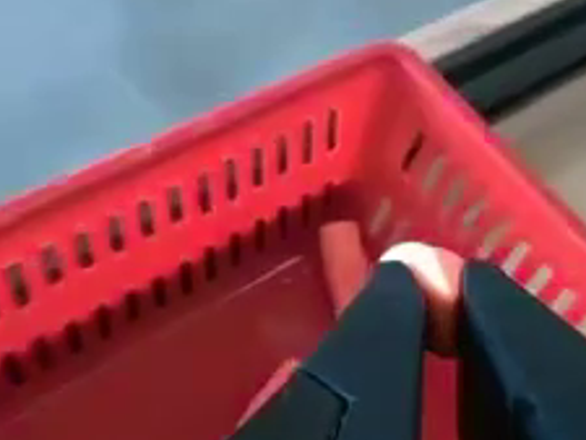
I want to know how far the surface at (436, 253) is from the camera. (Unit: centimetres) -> 11cm
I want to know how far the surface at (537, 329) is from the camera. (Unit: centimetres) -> 8cm
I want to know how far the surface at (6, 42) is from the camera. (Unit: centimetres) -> 141cm
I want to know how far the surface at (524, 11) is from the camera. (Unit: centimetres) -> 28cm
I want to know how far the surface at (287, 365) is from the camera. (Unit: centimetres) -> 21cm
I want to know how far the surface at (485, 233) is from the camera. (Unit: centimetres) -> 19cm
